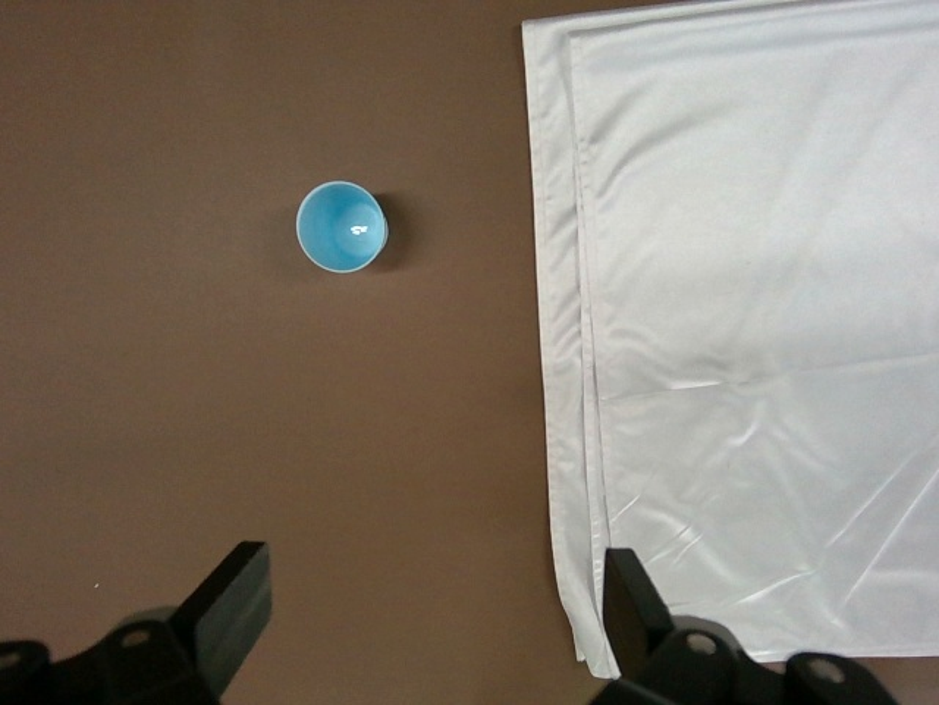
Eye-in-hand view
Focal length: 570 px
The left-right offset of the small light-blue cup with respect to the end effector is 4.7 inches left.
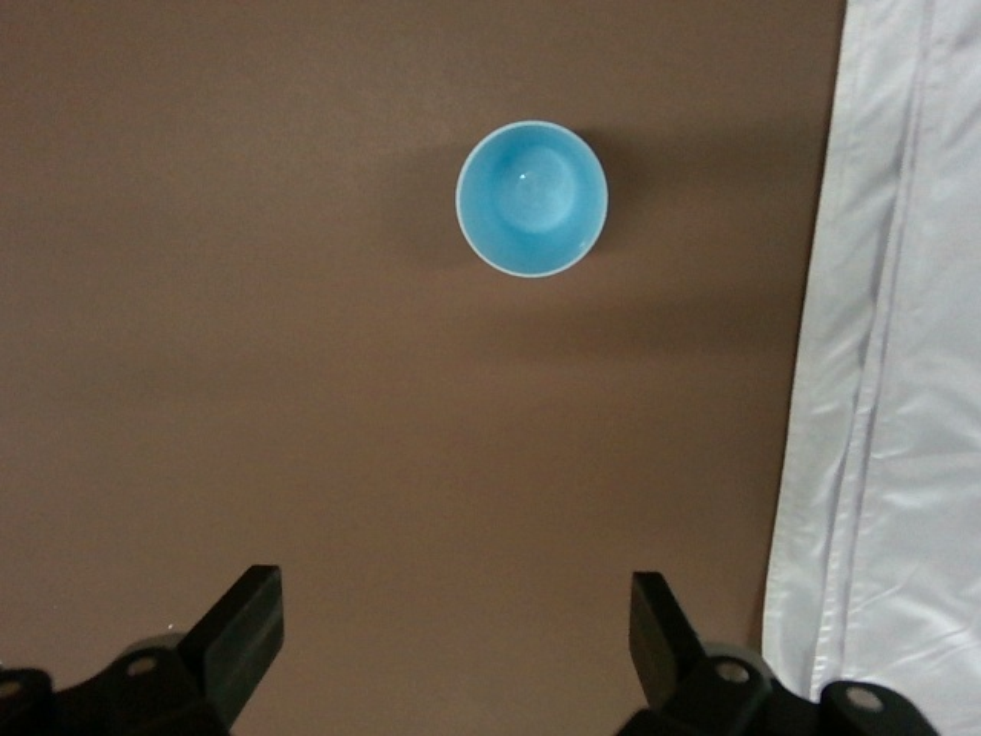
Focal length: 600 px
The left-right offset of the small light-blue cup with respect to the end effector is 1.3 inches right.
